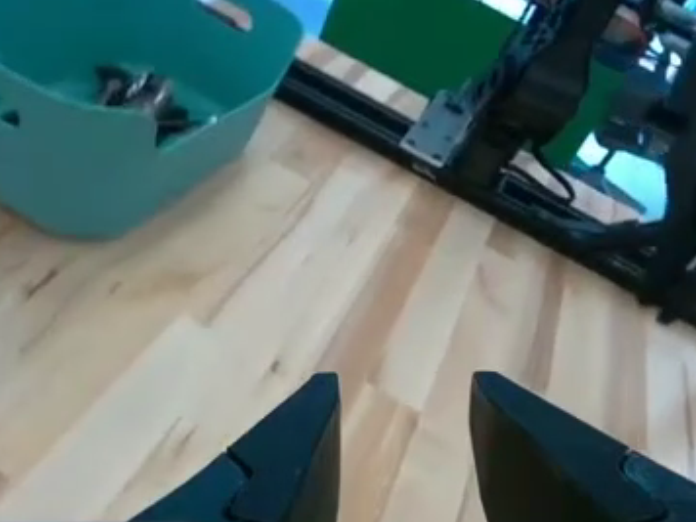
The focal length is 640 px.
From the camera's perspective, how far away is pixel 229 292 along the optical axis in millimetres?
451

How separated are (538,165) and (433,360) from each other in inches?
14.53

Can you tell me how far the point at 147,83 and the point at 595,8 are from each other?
15.39 inches

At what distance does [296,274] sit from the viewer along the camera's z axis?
490 mm

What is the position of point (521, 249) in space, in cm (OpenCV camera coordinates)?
(17.3, -1.1, 63.5)

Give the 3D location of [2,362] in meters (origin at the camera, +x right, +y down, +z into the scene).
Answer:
(-0.193, 0.057, 0.350)

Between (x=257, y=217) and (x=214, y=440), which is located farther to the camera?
(x=257, y=217)

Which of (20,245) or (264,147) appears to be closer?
(20,245)

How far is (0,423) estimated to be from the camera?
324 millimetres

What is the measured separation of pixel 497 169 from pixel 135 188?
14.95 inches

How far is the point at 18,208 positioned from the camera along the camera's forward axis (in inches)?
16.58

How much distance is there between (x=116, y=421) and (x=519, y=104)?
0.450m

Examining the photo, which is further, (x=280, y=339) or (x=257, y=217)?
(x=257, y=217)

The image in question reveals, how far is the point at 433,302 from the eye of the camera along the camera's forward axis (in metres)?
0.525

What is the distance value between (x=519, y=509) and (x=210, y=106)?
569 mm

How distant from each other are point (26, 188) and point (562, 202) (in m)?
0.531

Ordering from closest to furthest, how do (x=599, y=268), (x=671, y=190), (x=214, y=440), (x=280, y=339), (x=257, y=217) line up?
(x=671, y=190)
(x=214, y=440)
(x=280, y=339)
(x=257, y=217)
(x=599, y=268)

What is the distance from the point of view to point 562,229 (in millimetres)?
652

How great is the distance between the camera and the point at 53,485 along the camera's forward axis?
311 mm

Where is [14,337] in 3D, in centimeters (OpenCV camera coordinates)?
(-19.3, 4.4, 36.4)

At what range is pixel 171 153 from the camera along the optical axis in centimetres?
42.6

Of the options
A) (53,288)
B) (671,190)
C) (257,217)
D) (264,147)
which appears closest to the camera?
(671,190)

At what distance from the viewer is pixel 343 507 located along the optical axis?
359 millimetres
